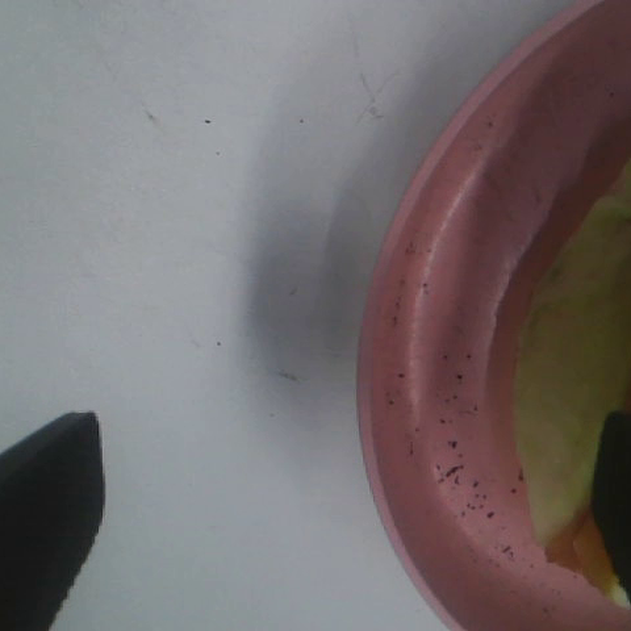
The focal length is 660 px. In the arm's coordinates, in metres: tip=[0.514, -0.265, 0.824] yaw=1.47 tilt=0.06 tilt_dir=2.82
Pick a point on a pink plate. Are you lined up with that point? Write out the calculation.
Pink plate: pixel (540, 141)
Spot straight below the gripper: (344, 319)
Error right in the image ≈ 0.051 m
Error up in the image ≈ 0.052 m
Image right, in the arm's axes = (cos(yaw), sin(yaw)) = (cos(1.47), sin(1.47)) = (0.101, 0.995)
Image up, in the arm's axes = (-sin(yaw), cos(yaw)) = (-0.995, 0.101)
Move = error right × image right + error up × image up = 0.051 × (0.101, 0.995) + 0.052 × (-0.995, 0.101) = (-0.047, 0.056) m
New position = tip + move = (0.514, -0.265) + (-0.047, 0.056) = (0.467, -0.209) m
Distance to move = √((-0.047)² + 0.056²) = 0.073 m
Lined up (within 0.02 m)? 0.073 ≥ 0.02, so no
